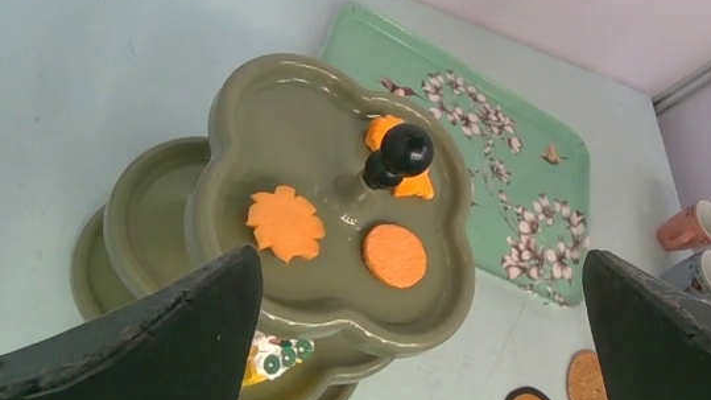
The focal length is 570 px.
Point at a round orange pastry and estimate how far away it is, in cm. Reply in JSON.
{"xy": [392, 246], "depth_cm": 35.2}
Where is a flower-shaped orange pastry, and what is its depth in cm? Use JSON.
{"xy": [284, 221], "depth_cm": 30.8}
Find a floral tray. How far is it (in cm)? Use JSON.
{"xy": [525, 153], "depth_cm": 84.9}
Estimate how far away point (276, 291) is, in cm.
29.6
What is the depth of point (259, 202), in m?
0.303
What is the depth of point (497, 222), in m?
0.760
